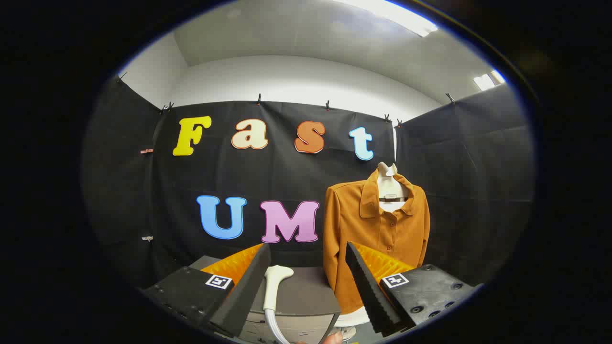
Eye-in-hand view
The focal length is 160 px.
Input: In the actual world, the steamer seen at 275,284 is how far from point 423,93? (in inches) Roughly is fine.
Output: 124in.
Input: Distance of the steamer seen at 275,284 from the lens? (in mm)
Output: 410mm.
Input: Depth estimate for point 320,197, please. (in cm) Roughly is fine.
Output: 99cm.
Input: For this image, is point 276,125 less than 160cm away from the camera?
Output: Yes.
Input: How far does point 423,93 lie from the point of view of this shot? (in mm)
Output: 1695mm.
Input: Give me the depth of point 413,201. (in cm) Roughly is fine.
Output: 48cm.
